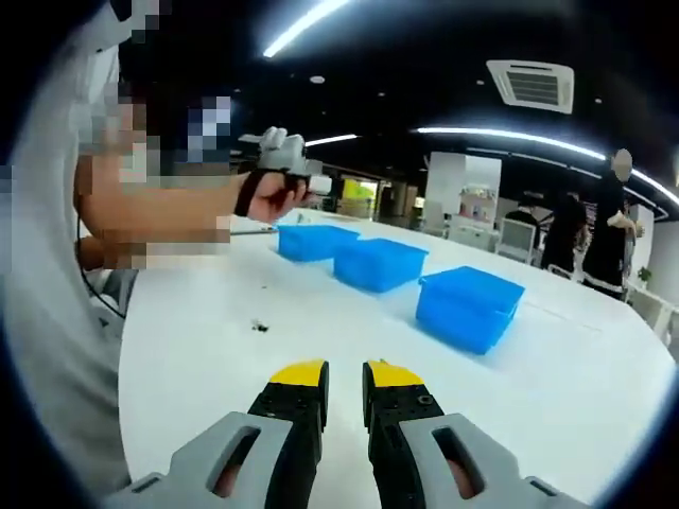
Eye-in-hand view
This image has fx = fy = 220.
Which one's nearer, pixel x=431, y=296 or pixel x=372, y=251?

pixel x=431, y=296

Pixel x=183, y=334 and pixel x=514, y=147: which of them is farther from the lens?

pixel x=514, y=147

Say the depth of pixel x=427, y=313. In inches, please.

around 10.0 inches

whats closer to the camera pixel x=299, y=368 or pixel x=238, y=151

pixel x=299, y=368

